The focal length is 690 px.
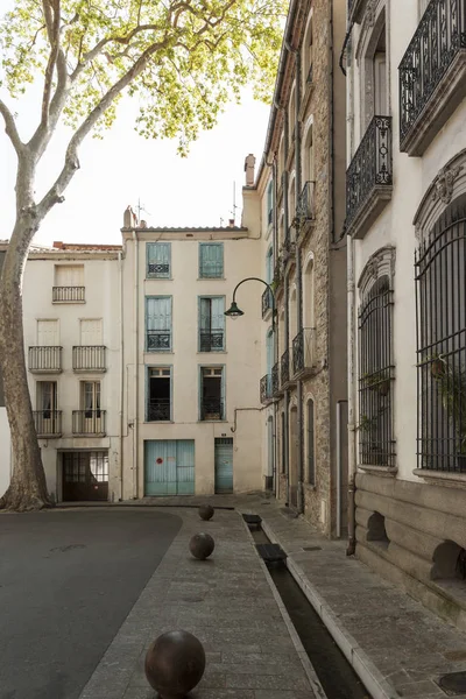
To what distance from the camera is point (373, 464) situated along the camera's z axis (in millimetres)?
9852

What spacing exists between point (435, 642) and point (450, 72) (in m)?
5.11

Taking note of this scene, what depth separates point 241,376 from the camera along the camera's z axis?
1098 inches

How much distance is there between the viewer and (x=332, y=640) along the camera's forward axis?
6.98 meters

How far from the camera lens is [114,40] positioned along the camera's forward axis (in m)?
21.8

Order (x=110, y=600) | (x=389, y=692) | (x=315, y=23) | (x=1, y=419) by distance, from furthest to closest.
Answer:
(x=1, y=419) → (x=315, y=23) → (x=110, y=600) → (x=389, y=692)

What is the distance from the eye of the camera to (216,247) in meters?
28.5

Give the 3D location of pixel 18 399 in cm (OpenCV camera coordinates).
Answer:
(-682, 157, 2184)

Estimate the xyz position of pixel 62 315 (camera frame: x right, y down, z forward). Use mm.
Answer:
(-6972, -1404, 28141)

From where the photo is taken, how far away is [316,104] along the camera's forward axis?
50.2 ft

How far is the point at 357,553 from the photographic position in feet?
35.1

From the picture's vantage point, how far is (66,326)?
28047 mm

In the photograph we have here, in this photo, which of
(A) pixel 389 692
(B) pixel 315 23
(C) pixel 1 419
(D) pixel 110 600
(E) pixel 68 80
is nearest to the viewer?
(A) pixel 389 692

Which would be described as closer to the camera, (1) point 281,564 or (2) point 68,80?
(1) point 281,564

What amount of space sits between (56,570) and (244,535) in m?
5.12

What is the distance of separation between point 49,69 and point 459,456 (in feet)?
63.0

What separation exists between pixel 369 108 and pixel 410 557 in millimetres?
6833

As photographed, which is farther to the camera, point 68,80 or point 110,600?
point 68,80

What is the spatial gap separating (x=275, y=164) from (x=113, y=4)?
716 cm

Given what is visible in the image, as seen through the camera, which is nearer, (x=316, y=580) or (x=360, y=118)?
(x=316, y=580)

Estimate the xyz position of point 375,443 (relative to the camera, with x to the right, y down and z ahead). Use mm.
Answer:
(1983, 1303, 9570)

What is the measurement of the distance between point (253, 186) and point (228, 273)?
149 inches

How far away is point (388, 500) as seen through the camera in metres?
8.87
